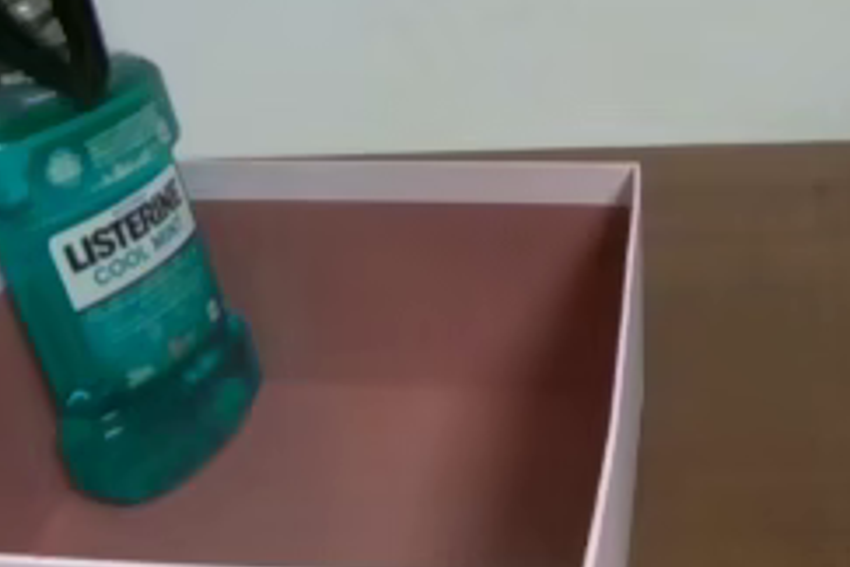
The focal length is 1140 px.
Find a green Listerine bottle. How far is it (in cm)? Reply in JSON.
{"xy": [64, 176], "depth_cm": 31.5}
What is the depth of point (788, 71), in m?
0.612
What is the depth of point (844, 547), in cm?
34.9
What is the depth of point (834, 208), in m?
0.557
